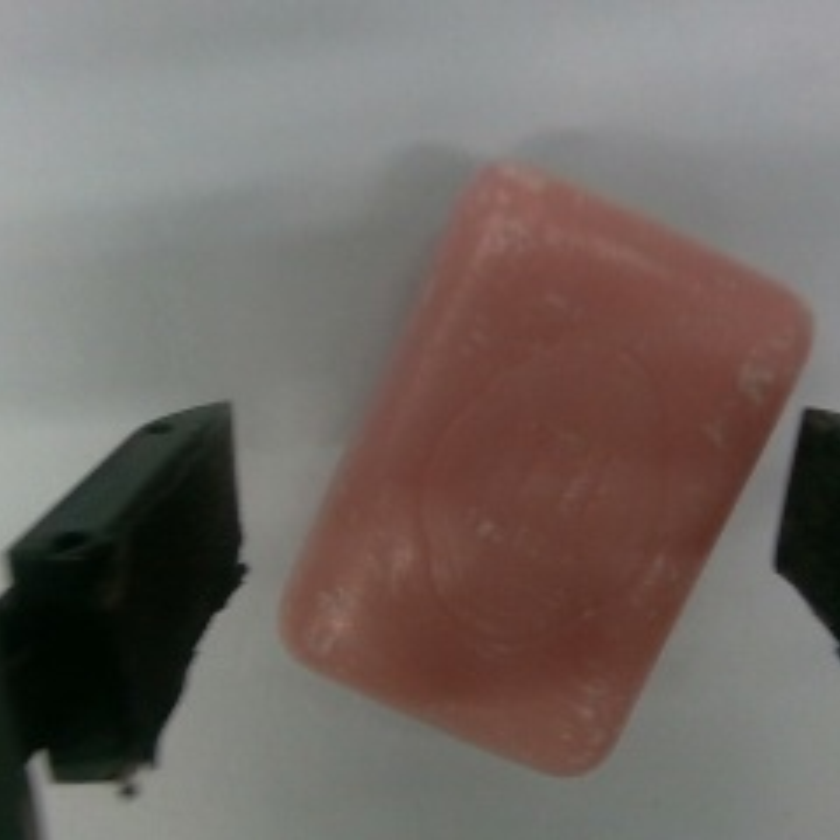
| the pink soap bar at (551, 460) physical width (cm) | 5.0 |
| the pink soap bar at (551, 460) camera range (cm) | 10.1 |
